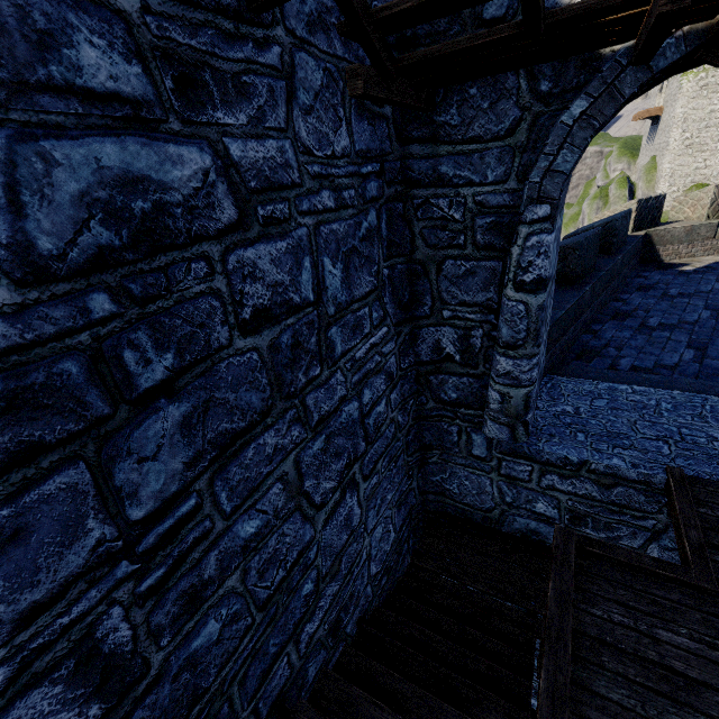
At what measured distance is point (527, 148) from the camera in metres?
3.40

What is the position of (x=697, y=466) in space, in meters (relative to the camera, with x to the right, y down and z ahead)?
(3.94, 1.25, 4.19)

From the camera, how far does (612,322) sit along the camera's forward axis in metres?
7.96

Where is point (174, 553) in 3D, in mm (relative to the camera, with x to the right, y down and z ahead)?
(-1092, 1146, 2125)

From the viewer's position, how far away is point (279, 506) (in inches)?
115

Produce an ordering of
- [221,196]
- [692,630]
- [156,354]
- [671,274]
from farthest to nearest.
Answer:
[671,274] → [692,630] → [221,196] → [156,354]

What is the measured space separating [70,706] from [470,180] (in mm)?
4795

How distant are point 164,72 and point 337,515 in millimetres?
3734

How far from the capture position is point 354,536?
422 cm

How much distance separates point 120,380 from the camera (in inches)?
68.5

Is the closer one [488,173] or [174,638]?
[174,638]

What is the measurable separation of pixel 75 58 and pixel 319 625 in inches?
184

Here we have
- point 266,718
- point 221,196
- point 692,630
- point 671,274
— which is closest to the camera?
point 221,196

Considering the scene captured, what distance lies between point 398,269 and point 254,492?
288 cm

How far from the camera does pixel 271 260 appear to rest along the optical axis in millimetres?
2508

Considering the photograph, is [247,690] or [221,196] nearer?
[221,196]

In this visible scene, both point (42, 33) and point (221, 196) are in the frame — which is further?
point (221, 196)

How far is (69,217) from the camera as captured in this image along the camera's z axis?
1.49 metres

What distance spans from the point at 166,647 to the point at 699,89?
40318 mm

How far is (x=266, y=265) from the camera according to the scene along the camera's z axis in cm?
248

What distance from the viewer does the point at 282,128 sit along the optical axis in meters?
2.45

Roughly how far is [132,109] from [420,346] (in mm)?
3820

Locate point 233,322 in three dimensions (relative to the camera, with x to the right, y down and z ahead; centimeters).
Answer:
(-80, -23, 229)
